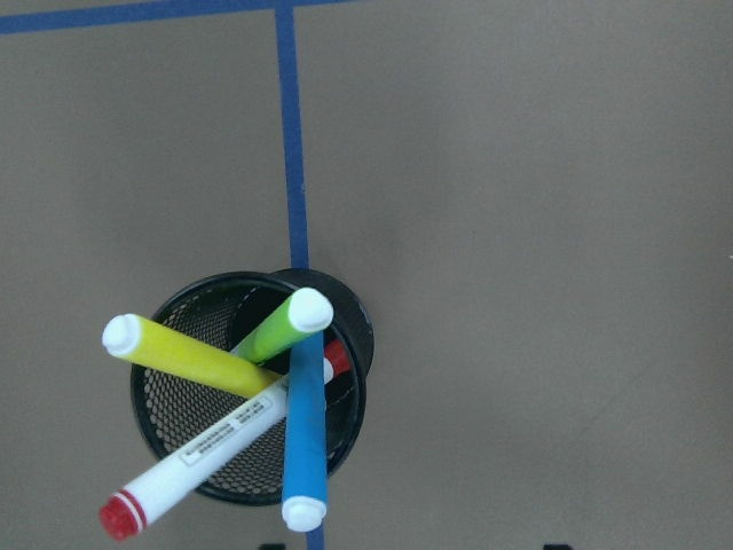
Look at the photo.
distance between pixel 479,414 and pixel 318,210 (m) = 0.134
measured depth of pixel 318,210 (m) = 0.271
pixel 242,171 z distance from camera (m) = 0.271
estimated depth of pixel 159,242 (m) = 0.275
